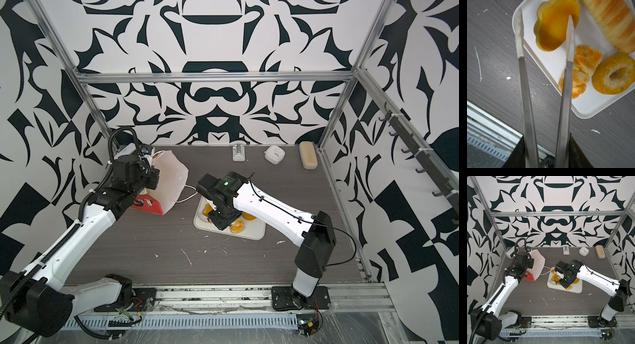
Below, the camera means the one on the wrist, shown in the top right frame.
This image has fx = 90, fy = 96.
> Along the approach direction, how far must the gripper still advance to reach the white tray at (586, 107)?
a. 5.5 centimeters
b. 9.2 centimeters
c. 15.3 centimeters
c.
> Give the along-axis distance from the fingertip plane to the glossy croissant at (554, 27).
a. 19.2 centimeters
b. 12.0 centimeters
b.
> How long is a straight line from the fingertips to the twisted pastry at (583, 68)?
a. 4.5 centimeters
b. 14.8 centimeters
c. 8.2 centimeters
b.
